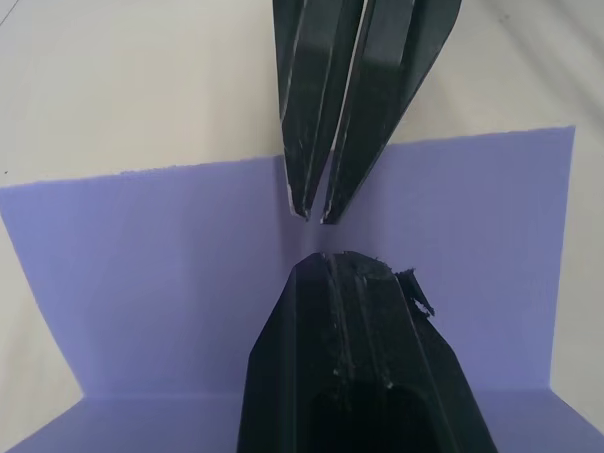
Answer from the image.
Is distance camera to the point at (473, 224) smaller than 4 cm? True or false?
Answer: false
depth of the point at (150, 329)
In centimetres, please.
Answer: 10.7 cm
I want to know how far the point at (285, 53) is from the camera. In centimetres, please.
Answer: 7.6 cm
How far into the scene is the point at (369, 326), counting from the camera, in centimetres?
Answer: 6.2 cm
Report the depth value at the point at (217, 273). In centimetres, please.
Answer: 10.0 cm
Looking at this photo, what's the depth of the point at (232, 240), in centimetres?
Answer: 9.8 cm
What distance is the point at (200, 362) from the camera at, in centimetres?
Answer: 10.8 cm
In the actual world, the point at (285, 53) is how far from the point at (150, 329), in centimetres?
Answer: 7.9 cm
